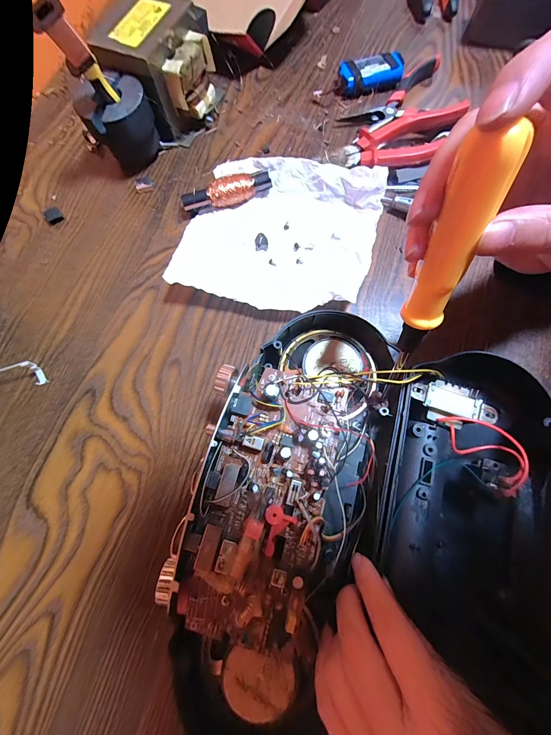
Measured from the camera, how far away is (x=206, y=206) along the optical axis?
31.1cm

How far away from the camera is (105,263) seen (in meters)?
0.303

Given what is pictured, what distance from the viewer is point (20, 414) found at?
0.856ft

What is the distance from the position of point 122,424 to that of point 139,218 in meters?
0.212

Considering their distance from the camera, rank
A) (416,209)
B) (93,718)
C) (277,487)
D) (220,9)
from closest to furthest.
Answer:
1. (416,209)
2. (277,487)
3. (93,718)
4. (220,9)

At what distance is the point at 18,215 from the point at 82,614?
14.99 inches

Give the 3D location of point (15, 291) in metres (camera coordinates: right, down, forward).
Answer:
(-0.252, -0.074, 0.291)

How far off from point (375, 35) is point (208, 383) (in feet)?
1.624

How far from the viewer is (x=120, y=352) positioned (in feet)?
0.904

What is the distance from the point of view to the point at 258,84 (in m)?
0.367

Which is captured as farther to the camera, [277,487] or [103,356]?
[103,356]

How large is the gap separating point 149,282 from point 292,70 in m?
0.327

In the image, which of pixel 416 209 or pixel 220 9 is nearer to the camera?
pixel 416 209

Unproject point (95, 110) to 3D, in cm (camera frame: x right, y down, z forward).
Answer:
(-17.0, -24.4, 28.4)

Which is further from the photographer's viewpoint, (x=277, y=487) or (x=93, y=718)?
(x=93, y=718)

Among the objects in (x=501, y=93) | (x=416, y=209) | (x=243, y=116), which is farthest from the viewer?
(x=243, y=116)

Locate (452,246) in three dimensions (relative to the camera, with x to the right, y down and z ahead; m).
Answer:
(0.070, -0.048, 0.120)

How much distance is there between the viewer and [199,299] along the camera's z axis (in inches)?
11.40

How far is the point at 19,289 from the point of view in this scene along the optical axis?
0.292 m

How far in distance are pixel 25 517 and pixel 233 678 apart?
0.194 metres

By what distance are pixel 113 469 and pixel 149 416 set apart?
5.0 centimetres

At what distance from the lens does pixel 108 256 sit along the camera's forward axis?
305 mm

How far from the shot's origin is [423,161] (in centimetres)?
30.5
